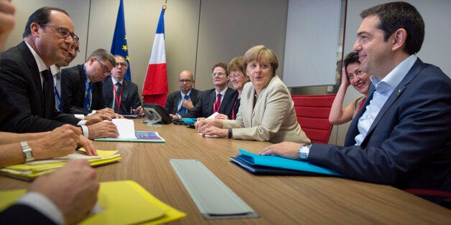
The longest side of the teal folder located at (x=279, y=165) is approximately 0.30 metres.
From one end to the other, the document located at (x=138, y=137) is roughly 0.28 metres.
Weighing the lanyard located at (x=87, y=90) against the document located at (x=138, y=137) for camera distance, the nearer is the document.
